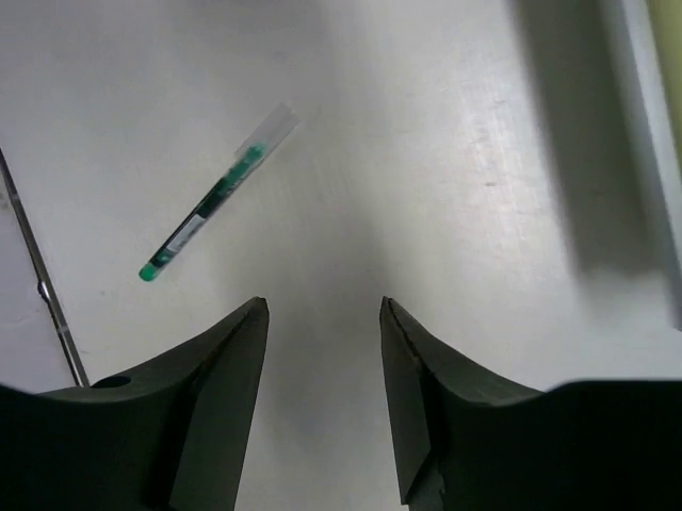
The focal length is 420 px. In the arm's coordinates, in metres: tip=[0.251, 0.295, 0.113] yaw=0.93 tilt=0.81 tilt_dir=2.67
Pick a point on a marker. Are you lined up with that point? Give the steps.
Marker: pixel (224, 188)
Spot straight below the gripper: (359, 274)
Error right in the picture: about -0.080 m
Error up in the picture: about 0.050 m
Picture right, in the arm's axes = (cos(yaw), sin(yaw)) = (cos(0.93), sin(0.93)) = (0.598, 0.802)
Picture up, in the arm's axes = (-sin(yaw), cos(yaw)) = (-0.802, 0.598)
Move = error right * picture right + error up * picture up = -0.080 * (0.598, 0.802) + 0.050 * (-0.802, 0.598) = (-0.088, -0.034) m
Target = tip + move = (0.251, 0.295) + (-0.088, -0.034) = (0.163, 0.261) m
Length of the move = sqrt((-0.088)^2 + (-0.034)^2) = 0.094 m
Lined up (within 0.02 m)? 0.094 >= 0.02, so no
